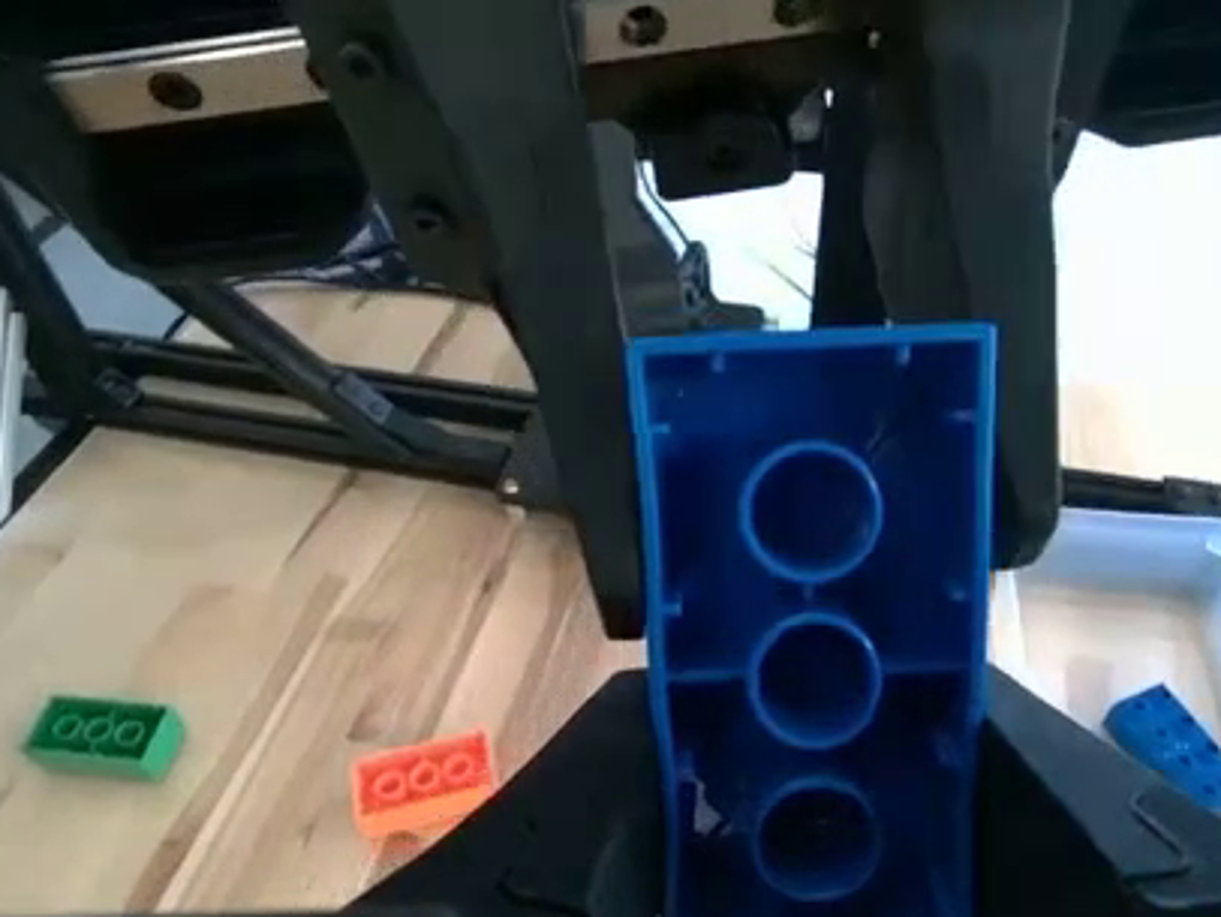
[INFO] the green block seen at (112,738) actual length: 2.8 inches
[INFO] the green block seen at (112,738) - width: 1.5 inches
[INFO] the blue block seen at (813,434) compared to the green block seen at (112,738), nearer: the blue block
